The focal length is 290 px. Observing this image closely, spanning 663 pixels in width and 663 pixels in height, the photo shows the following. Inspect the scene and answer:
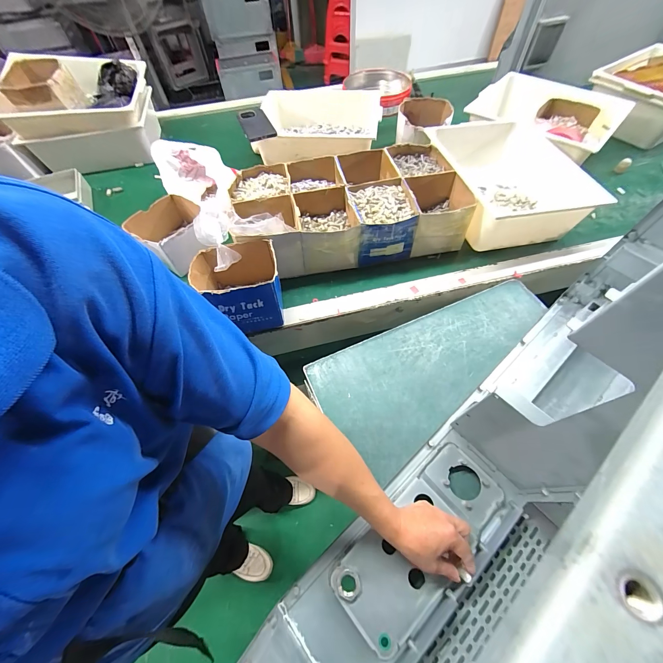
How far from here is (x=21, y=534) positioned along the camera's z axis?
0.16 m

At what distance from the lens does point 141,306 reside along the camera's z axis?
0.19 metres

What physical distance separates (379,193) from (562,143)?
0.52m

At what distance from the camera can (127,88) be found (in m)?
0.86

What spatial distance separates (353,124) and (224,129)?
44.7cm

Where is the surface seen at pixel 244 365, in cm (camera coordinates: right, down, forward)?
(-7.8, 3.1, 26.2)

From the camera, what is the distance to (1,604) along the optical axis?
0.15 metres

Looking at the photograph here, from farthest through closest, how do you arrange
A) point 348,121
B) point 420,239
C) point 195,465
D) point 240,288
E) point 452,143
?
point 348,121 > point 452,143 > point 420,239 > point 240,288 > point 195,465

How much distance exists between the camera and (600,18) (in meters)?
1.00

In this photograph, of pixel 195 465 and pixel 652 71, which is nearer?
pixel 195 465

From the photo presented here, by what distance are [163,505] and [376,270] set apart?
564 mm

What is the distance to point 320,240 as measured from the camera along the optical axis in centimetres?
59.7

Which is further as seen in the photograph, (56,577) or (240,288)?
(240,288)

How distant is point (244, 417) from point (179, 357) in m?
0.09

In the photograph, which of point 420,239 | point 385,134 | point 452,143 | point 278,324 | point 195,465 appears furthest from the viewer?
point 385,134

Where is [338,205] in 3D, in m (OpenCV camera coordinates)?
(0.016, -0.289, 0.673)

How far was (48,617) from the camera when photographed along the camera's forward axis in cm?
17.4

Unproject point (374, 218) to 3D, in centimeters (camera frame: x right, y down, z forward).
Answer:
(9.0, -23.6, 61.3)

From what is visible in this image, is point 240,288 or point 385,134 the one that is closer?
point 240,288

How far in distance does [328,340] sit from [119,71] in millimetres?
1031

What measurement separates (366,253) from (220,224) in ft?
0.98

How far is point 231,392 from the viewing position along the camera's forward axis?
24.5 centimetres

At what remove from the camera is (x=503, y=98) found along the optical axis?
2.867ft
